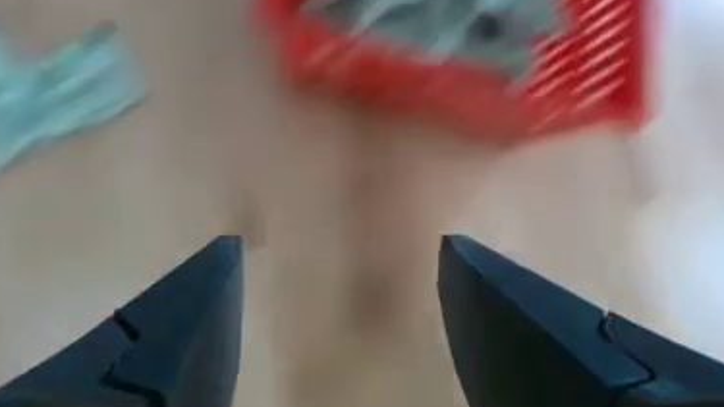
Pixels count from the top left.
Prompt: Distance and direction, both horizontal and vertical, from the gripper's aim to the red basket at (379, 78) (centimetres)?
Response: 1.4 cm right, 1.4 cm up.

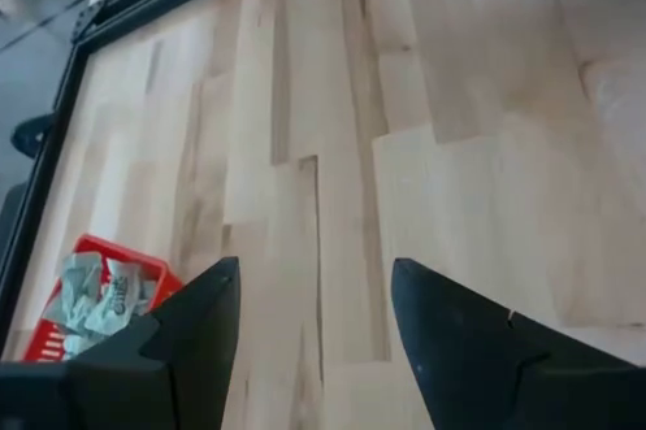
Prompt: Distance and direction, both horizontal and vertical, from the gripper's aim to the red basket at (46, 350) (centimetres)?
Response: 19.5 cm left, 16.7 cm down.

